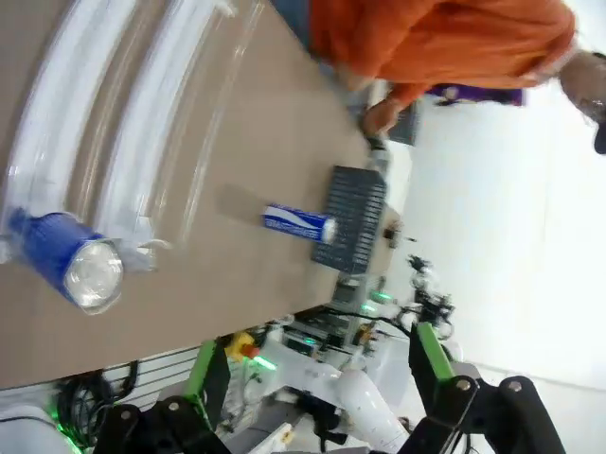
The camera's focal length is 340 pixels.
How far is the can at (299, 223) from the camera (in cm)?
63.9
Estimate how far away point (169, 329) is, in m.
0.481
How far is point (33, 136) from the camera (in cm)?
22.5
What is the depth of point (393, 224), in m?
3.209
